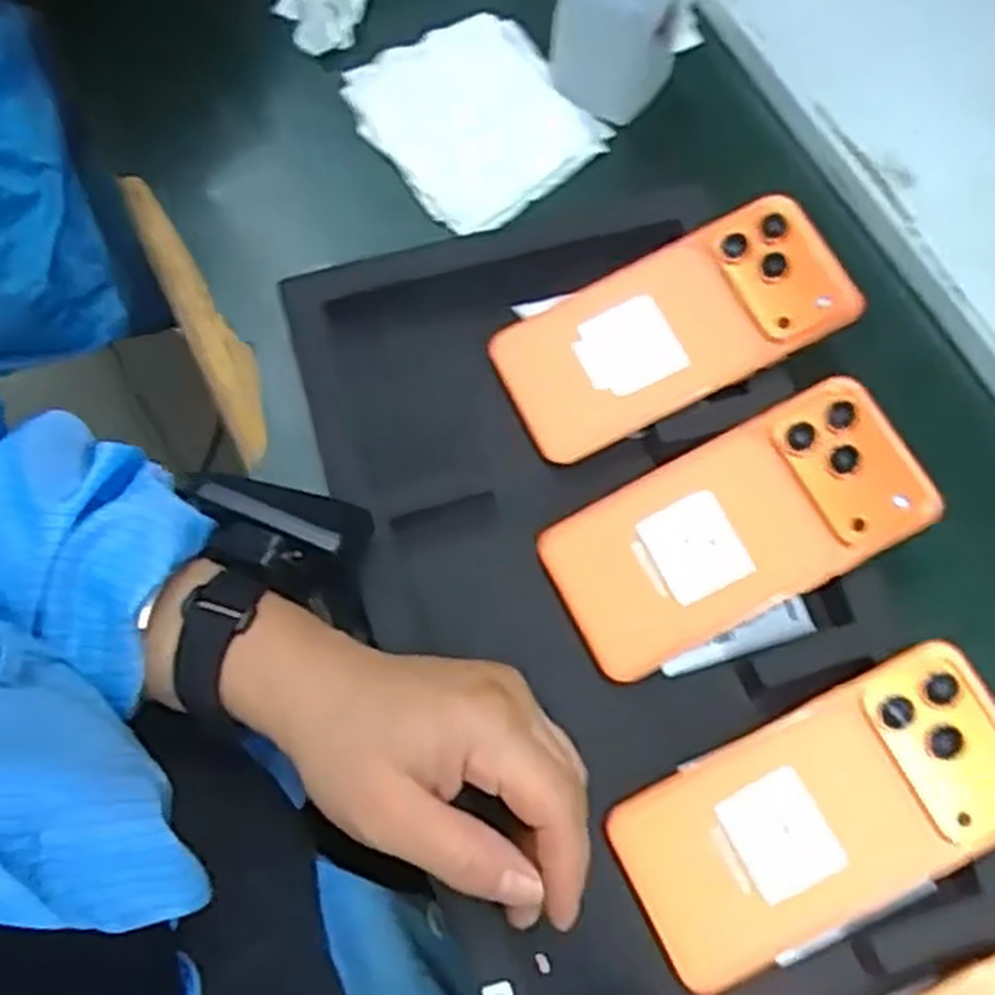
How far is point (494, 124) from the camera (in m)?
0.52
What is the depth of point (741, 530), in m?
0.42
